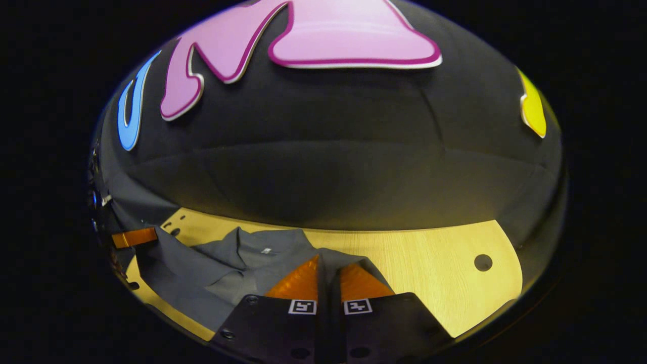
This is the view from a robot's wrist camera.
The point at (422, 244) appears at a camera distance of 28.2cm.
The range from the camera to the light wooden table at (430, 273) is 21.2cm.
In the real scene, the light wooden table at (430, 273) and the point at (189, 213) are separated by 77.9cm, point to point.
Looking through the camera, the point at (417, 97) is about 11.3cm away.
